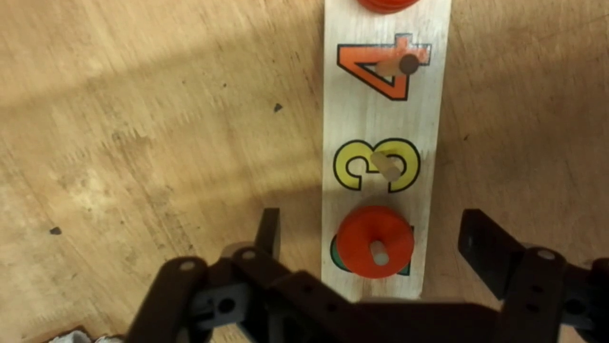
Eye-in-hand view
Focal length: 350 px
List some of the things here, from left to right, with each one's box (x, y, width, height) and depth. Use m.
- wooden number peg board: [322, 0, 129, 301], 0.159 m
- red wooden disc: [336, 206, 78, 73], 0.166 m

